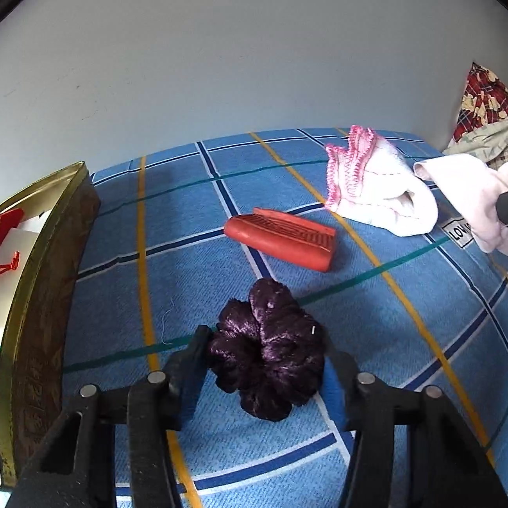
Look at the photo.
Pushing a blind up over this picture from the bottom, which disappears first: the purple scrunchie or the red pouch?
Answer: the purple scrunchie
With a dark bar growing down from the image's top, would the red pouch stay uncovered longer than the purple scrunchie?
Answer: no
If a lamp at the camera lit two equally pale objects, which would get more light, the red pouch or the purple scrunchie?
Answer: the purple scrunchie
